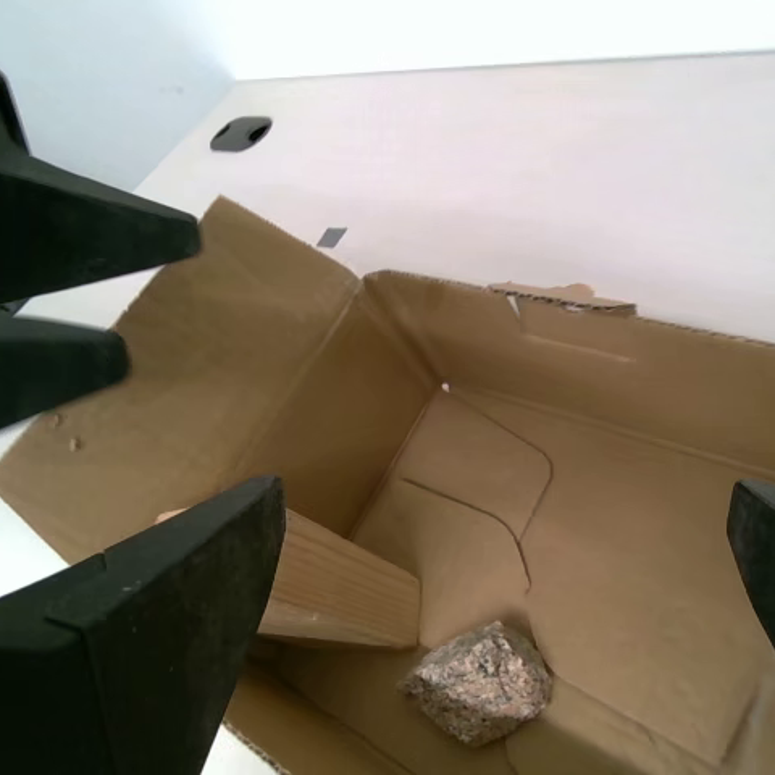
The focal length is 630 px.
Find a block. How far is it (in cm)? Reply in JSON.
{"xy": [338, 596], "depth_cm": 25.8}
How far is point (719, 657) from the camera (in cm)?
26.0
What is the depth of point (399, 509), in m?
0.360
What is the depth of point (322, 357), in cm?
31.6
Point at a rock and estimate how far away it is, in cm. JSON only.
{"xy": [478, 683], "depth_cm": 27.0}
